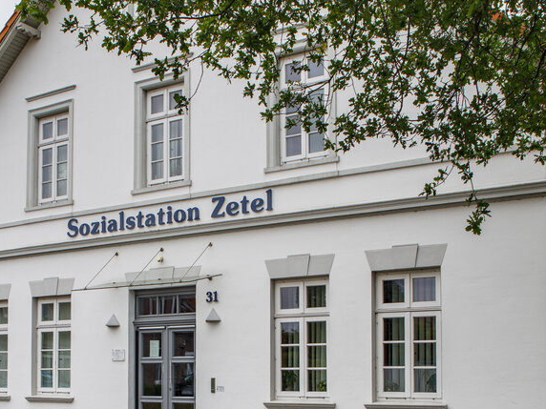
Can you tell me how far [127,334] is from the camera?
57.9 feet

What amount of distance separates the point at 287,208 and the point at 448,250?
2788mm

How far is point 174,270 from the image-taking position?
16979 millimetres

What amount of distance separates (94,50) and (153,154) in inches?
97.9

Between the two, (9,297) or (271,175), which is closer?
(271,175)

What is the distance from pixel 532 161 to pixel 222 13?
18.7 feet

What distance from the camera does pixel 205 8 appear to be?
966cm

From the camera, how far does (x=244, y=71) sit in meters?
10.1

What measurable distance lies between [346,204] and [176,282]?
138 inches

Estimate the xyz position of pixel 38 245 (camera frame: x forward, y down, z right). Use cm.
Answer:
(1941, 79, -450)

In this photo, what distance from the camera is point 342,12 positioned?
29.8 ft

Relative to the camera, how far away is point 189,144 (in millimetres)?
17148

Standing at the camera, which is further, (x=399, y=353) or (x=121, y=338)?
(x=121, y=338)

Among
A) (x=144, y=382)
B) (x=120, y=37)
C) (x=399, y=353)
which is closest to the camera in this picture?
(x=120, y=37)

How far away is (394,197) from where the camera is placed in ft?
47.9

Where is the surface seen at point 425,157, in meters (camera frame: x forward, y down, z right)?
(14.43, -0.66, 2.12)

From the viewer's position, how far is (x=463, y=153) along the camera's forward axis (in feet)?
35.8

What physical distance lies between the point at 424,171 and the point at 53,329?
8321mm

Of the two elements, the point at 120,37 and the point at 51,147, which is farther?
the point at 51,147

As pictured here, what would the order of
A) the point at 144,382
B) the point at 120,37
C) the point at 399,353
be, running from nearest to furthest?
the point at 120,37 → the point at 399,353 → the point at 144,382

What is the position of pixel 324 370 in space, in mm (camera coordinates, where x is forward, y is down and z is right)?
(15163, 2420, 736)

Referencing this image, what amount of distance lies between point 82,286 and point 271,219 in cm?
459

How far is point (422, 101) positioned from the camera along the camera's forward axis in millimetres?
10531
